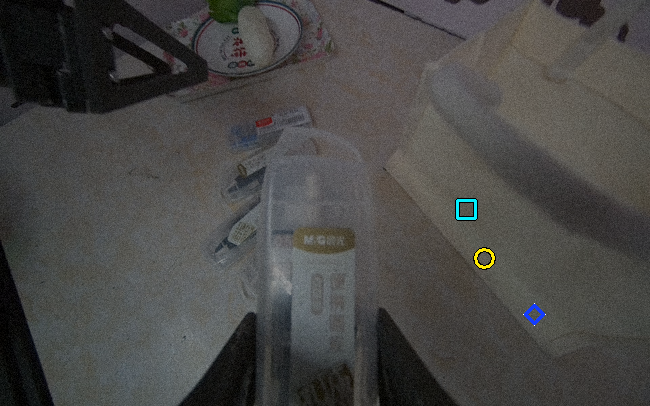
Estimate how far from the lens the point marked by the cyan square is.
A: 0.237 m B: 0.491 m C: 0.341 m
A

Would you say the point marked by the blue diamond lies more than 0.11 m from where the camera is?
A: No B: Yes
B

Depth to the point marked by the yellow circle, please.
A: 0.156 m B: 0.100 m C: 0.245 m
C

